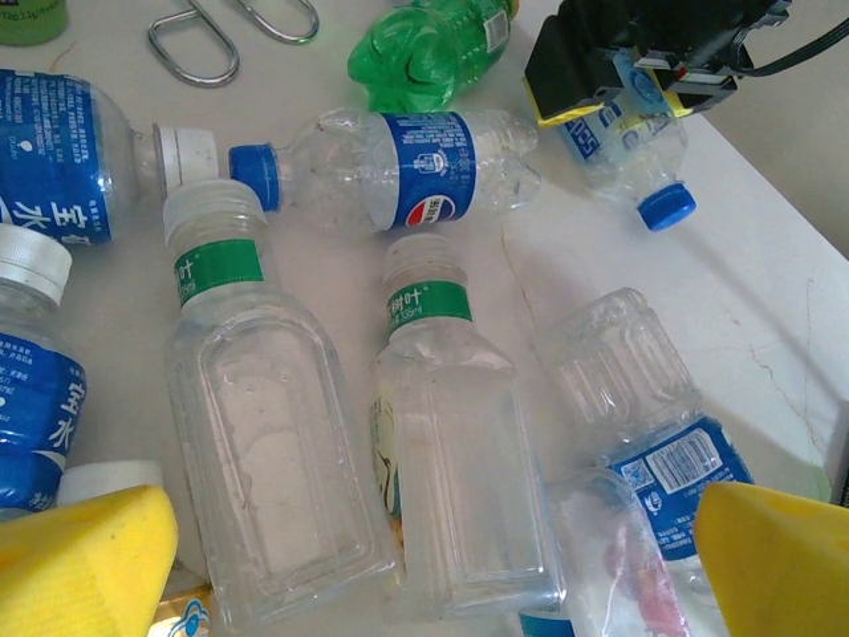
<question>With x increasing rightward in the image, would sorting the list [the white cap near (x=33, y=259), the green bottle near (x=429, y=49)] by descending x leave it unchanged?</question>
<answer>No</answer>
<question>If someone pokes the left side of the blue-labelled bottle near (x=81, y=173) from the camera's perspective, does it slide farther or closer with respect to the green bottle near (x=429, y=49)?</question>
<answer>Closer</answer>
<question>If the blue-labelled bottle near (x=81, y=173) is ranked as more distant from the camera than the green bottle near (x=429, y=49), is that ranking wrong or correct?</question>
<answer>Wrong</answer>
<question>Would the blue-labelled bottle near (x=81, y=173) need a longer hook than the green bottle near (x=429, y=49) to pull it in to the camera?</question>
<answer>No</answer>
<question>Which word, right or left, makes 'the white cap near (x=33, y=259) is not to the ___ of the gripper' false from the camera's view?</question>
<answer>Left</answer>
